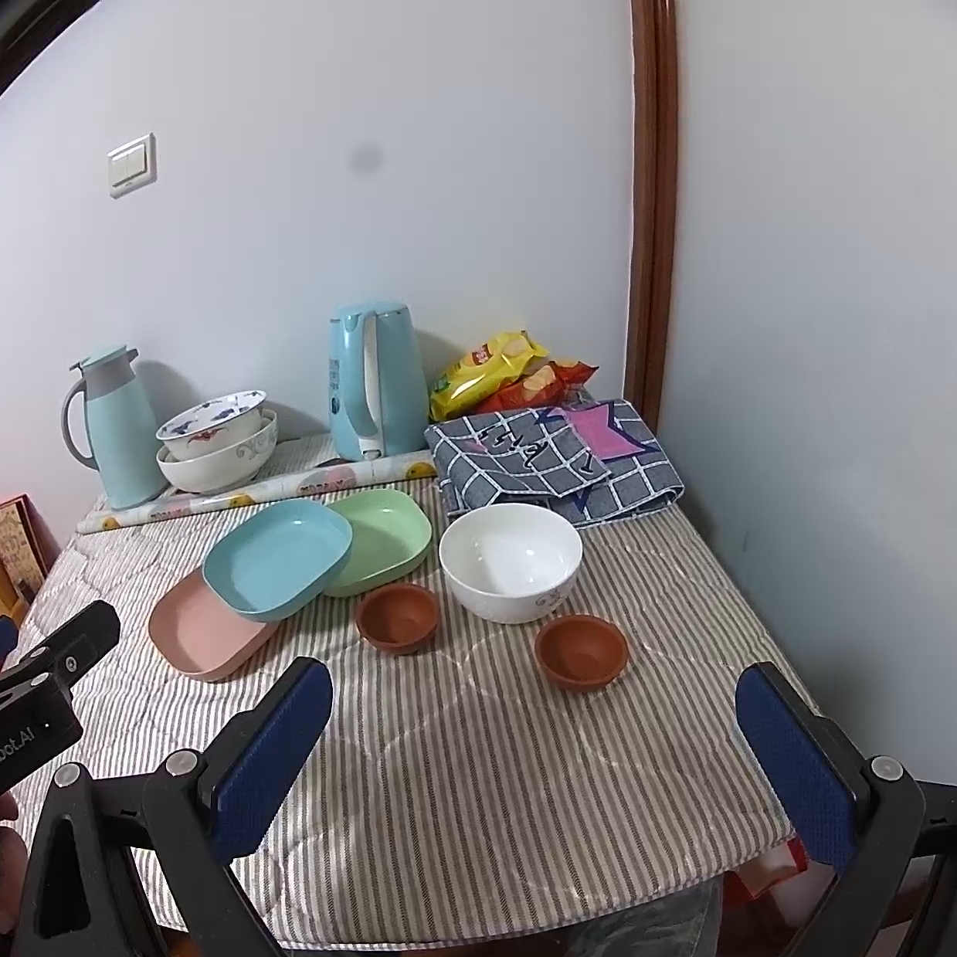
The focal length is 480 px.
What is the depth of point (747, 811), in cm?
26.7
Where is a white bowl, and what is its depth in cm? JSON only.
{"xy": [510, 559], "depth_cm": 44.0}
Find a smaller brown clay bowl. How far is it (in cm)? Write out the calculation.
Position in the image: (583, 653)
Endpoints: (535, 653), (627, 653)
Size in the image = 627 - 535 = 92 px
Real size ~ 7.0 cm
Depth = focal length * real size / size in the image = 480 * 7.0 / 92 = 36.5 cm
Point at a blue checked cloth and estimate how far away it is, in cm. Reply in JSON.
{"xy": [595, 465], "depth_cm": 54.3}
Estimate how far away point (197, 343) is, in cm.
56.2
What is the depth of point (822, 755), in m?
0.069
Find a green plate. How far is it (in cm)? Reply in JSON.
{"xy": [390, 524], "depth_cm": 50.8}
